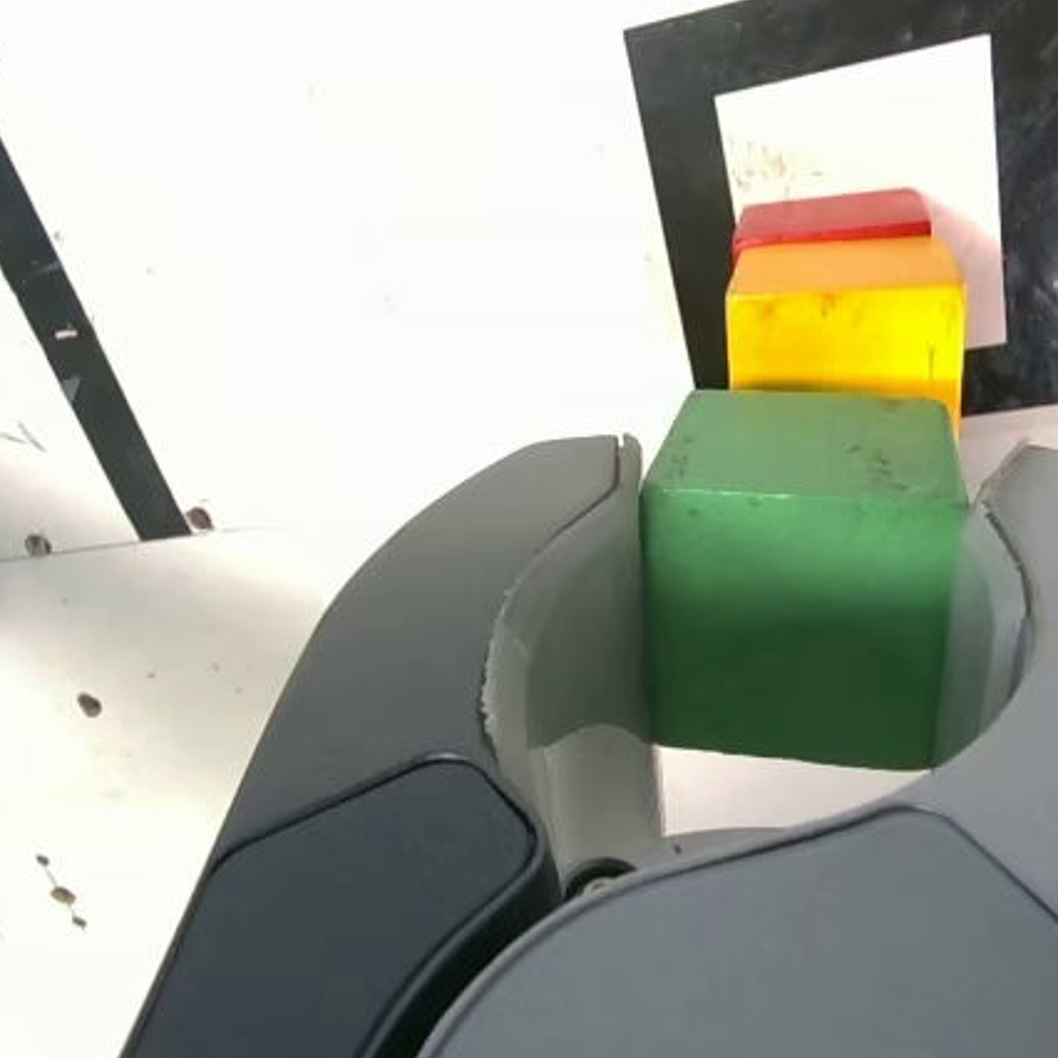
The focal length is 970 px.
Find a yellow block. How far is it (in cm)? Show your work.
Location: (845, 316)
Endpoints: (728, 330), (964, 330)
Apparent size = 964 - 728 = 236 px
Physical size ≈ 3.9 cm
Distance = focal length · physical size / apparent size = 970 · 3.9 / 236 = 16.0 cm
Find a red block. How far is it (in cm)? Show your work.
Location: (872, 214)
Endpoints: (735, 233), (925, 209)
Apparent size = √((925 - 735)² + (233 - 209)²) = 192 px
Physical size ≈ 4.0 cm
Distance = focal length · physical size / apparent size = 970 · 4.0 / 192 = 20.2 cm
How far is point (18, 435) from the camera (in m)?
0.302
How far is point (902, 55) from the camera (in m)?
0.215
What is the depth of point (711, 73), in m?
0.223
